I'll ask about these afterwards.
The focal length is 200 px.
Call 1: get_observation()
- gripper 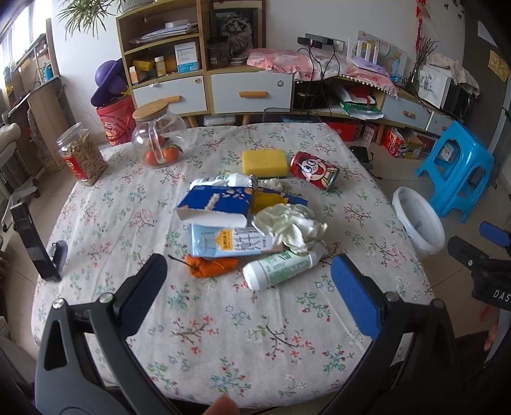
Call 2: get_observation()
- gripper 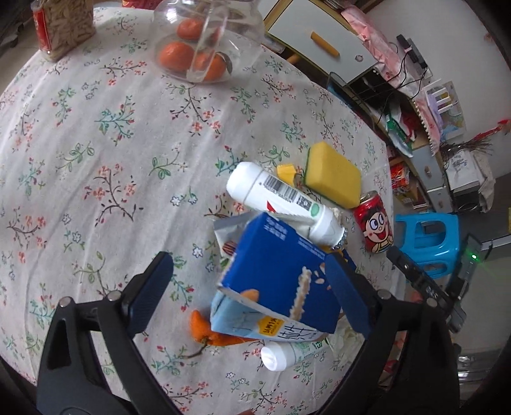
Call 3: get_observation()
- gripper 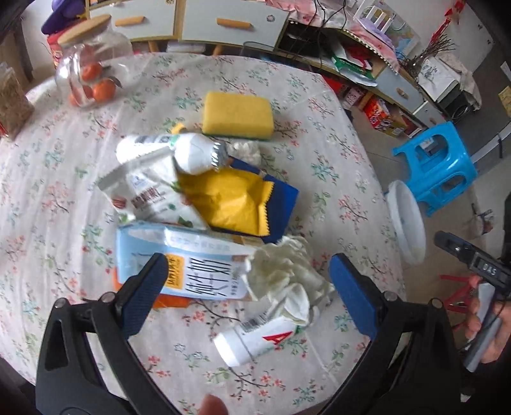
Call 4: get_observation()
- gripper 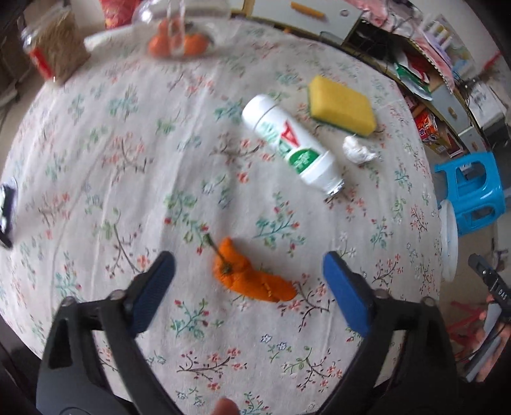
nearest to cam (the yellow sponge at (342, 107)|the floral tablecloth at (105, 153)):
The floral tablecloth.
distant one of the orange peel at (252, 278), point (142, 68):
Point (142, 68).
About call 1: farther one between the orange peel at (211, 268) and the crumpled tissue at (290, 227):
The orange peel.
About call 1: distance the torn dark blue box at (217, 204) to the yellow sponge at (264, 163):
0.164m.
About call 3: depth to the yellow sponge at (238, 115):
0.219m.
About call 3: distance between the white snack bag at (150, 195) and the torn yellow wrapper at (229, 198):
0.070m.
